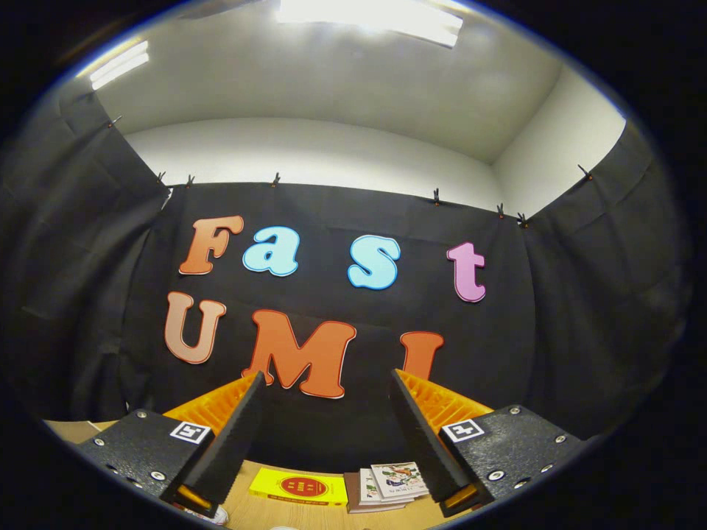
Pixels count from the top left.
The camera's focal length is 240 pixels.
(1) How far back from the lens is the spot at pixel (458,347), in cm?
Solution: 74.1
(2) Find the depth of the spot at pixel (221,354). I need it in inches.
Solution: 28.5
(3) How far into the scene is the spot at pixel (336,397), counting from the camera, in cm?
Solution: 66.4
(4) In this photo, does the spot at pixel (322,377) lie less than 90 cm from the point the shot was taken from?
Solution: yes
